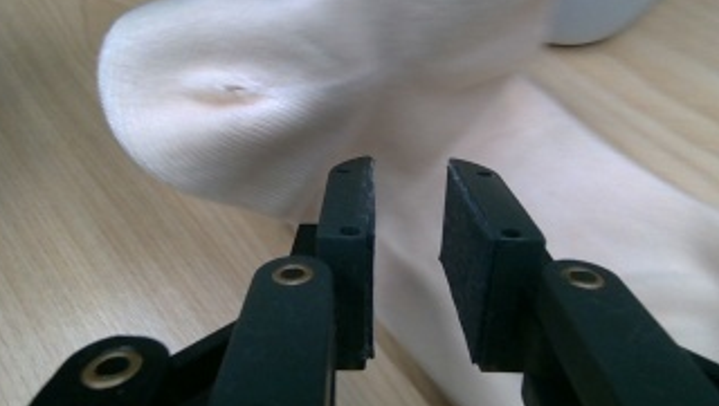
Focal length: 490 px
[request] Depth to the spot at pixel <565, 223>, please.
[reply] Approx. 132 millimeters.
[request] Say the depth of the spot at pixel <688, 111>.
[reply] Approx. 146 millimeters.
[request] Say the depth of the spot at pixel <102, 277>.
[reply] Approx. 134 millimeters.
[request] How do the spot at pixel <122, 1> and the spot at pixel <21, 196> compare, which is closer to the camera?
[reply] The spot at pixel <21, 196>.
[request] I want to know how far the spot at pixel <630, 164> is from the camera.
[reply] Approx. 138 millimeters.
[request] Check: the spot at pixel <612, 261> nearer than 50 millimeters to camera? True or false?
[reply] False.
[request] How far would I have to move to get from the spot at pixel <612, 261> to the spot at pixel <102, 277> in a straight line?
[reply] Approx. 136 millimeters.
